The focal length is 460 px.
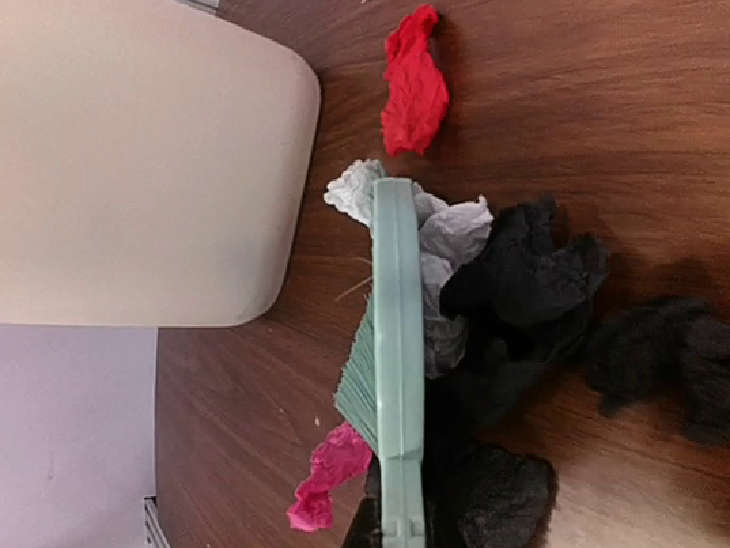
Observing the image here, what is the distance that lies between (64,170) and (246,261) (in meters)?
0.103

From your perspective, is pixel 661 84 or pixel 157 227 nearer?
pixel 661 84

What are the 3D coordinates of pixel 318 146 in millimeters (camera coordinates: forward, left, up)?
(257, 27, 73)

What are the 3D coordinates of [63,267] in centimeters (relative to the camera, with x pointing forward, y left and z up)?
(17.2, 13.2, 0.3)

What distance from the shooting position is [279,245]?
0.251 meters

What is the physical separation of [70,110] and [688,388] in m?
0.230

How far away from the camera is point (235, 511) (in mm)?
309

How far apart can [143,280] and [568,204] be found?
18.1 centimetres

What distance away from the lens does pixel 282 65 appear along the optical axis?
227 mm

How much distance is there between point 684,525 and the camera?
91mm

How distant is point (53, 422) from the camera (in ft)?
1.550

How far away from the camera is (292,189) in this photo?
24.9 centimetres

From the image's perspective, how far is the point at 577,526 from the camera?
11.7 centimetres

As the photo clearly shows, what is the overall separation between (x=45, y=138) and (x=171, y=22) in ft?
0.266

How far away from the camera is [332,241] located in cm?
23.5

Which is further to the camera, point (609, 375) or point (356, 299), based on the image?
point (356, 299)

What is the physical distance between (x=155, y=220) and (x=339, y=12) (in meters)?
0.175

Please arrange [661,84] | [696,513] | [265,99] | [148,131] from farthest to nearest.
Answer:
[265,99]
[148,131]
[661,84]
[696,513]

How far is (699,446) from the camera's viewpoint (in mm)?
93

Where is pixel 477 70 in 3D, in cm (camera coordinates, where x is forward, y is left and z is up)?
(16.9, -4.4, 8.2)

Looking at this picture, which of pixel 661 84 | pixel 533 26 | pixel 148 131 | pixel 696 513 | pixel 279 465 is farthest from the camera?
pixel 279 465

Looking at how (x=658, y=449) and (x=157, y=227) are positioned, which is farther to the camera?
(x=157, y=227)

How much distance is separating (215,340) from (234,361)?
44mm
